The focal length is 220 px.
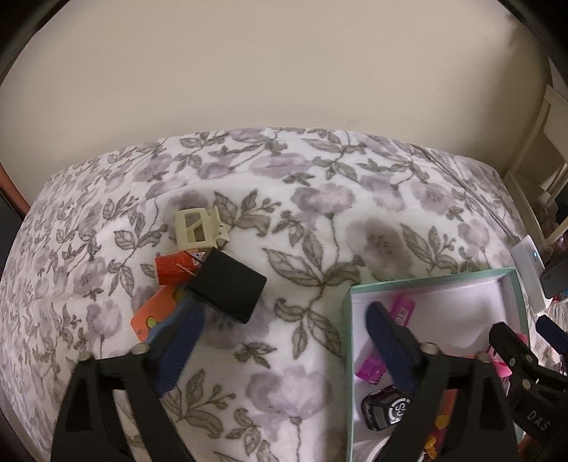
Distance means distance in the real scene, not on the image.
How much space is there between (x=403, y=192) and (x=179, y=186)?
289mm

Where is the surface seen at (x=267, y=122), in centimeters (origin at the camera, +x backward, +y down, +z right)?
(-32.3, -20.2, -2.7)

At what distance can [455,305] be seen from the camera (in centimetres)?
16.1

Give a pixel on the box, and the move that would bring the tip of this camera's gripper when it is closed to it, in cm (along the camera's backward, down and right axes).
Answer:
[426, 282], offset (-2.6, -0.2, 12.3)

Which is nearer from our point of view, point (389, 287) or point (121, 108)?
point (389, 287)

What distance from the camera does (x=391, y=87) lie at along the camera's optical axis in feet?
0.81

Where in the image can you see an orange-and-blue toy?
(156, 313)

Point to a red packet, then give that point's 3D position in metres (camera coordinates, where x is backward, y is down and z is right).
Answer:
(176, 272), at (-0.156, 0.022, -0.084)

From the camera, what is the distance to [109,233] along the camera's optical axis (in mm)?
229

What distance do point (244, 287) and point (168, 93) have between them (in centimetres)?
36.4

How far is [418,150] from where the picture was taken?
28.4 cm

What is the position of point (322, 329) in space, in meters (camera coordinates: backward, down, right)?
(-0.167, 0.070, 0.032)

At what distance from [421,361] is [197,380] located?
0.17 metres

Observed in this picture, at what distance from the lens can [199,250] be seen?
18.4 cm

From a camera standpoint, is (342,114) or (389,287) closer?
(389,287)

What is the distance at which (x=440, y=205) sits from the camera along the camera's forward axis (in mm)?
224

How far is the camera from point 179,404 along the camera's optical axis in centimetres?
13.3

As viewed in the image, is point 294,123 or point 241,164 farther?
point 294,123

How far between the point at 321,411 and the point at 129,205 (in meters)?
0.33

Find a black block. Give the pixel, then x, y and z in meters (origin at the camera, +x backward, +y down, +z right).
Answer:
[227,284], at (-0.152, 0.029, -0.040)

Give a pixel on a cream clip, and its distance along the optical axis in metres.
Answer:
(195, 231), 0.193 metres

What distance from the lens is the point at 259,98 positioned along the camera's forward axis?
29.1 centimetres
